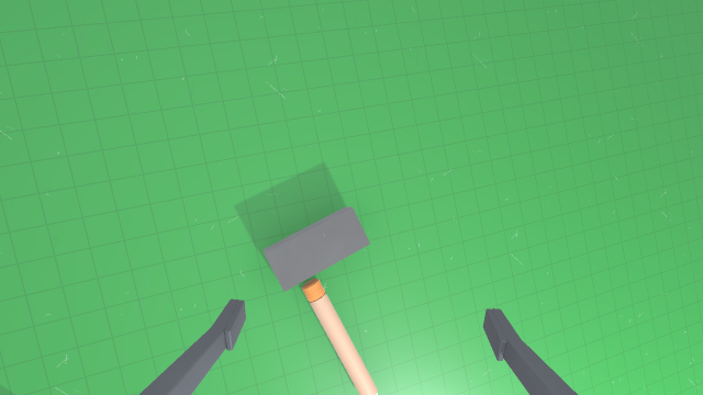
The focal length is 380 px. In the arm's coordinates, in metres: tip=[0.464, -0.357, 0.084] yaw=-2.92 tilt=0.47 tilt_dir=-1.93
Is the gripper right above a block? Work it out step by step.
Block: pixel (316, 247)
Going straight down, the gripper lands at: (319, 267)
Gap right in the picture: about -0.006 m
Gap up in the picture: about 0.017 m
Picture right, in the arm's axes = (cos(yaw), sin(yaw)) = (cos(-2.92), sin(-2.92)) = (-0.976, -0.220)
Picture up, in the arm's axes = (-sin(yaw), cos(yaw)) = (0.220, -0.976)
Move = gap right * picture right + gap up * picture up = -0.006 * (-0.976, -0.220) + 0.017 * (0.220, -0.976) = (0.010, -0.015) m
Target = tip + move = (0.464, -0.357) + (0.010, -0.015) = (0.474, -0.372) m
Distance to move = sqrt(0.010^2 + (-0.015)^2) = 0.018 m
Lined up (within 0.02 m)? 0.018 < 0.02, so yes
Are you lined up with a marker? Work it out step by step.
Marker: pixel (338, 337)
Going straight down, the gripper lands at: (319, 267)
Gap right in the picture: about 0.013 m
Gap up in the picture: about -0.047 m
Picture right, in the arm's axes = (cos(yaw), sin(yaw)) = (cos(-2.92), sin(-2.92)) = (-0.976, -0.220)
Picture up, in the arm's axes = (-sin(yaw), cos(yaw)) = (0.220, -0.976)
Move = gap right * picture right + gap up * picture up = 0.013 * (-0.976, -0.220) + (-0.047) * (0.220, -0.976) = (-0.023, 0.043) m
Target = tip + move = (0.464, -0.357) + (-0.023, 0.043) = (0.441, -0.314) m
Distance to move = sqrt((-0.023)^2 + 0.043^2) = 0.049 m
Lined up (within 0.02 m)? 0.049 >= 0.02, so no
